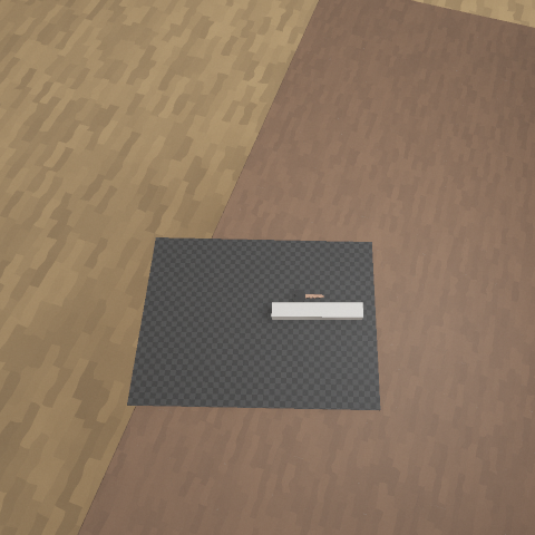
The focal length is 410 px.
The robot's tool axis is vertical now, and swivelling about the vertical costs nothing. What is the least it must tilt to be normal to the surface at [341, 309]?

About 0°.

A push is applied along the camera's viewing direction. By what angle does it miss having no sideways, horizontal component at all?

About 23°.

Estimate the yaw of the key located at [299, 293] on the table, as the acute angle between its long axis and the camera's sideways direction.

About 2°.

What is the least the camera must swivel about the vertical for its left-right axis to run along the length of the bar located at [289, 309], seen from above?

About 2°.

